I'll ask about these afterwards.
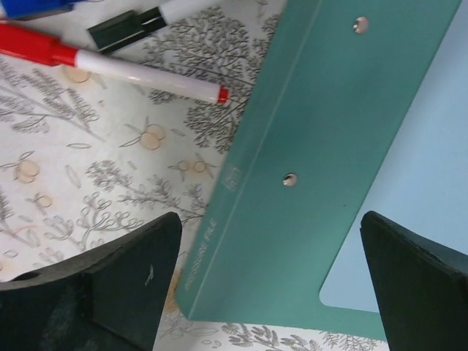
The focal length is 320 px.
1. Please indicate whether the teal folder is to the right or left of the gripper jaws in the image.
Right.
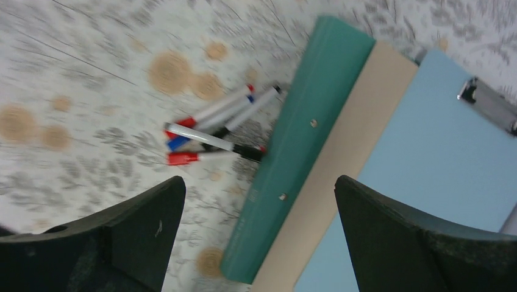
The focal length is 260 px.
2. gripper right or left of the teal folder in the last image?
Left.
